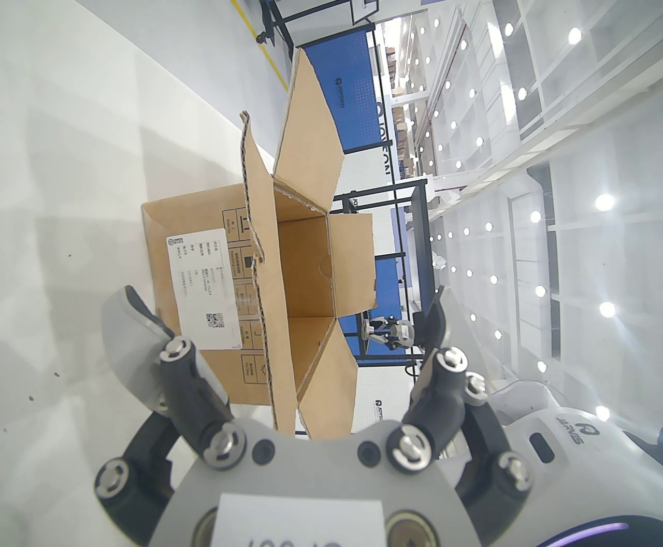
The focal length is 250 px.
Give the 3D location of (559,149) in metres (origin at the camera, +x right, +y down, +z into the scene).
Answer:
(3.684, -1.953, 3.464)

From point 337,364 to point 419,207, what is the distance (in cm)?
92.9

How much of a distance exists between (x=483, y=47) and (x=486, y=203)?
2.634m

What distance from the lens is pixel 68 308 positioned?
0.201 m

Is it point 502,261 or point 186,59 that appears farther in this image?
point 502,261

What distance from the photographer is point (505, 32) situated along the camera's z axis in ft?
10.748

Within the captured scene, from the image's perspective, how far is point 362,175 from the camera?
10.375 ft

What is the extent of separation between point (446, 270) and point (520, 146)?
11.087ft

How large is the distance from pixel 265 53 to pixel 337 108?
110.3 cm

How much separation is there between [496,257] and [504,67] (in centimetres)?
321.5

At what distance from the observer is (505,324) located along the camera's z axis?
15.959 feet

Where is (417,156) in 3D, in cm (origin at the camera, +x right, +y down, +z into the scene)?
(211.0, -254.5, 510.6)

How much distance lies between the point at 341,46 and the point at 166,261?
160.15 inches

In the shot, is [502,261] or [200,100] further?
[502,261]

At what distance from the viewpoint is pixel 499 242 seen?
187.00 inches

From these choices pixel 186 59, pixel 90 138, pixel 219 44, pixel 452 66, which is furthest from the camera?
pixel 452 66

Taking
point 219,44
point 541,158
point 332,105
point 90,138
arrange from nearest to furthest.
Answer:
point 90,138 → point 219,44 → point 332,105 → point 541,158

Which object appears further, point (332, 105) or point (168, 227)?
point (332, 105)

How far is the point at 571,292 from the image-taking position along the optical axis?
3600 mm

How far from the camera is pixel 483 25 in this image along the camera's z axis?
3419mm

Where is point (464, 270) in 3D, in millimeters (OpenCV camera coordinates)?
(3536, -176, 5843)

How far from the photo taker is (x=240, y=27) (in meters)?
1.866

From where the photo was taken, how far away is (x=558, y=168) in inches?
140.24
